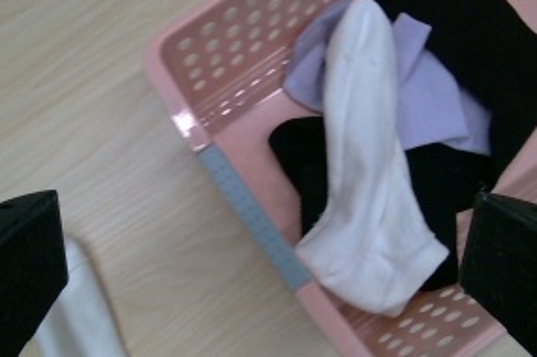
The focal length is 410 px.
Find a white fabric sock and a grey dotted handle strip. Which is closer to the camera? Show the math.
White fabric sock: at (370, 250), depth ≈ 22.6 cm
Grey dotted handle strip: at (269, 237), depth ≈ 19.0 cm
Comparison: 19.0 < 22.6
Answer: grey dotted handle strip
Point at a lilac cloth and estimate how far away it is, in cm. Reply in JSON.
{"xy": [444, 117], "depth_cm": 26.2}
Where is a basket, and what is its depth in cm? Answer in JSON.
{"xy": [216, 59], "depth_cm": 25.6}
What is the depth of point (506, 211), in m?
0.079
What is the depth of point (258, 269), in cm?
27.0
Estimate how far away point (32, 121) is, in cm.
29.7
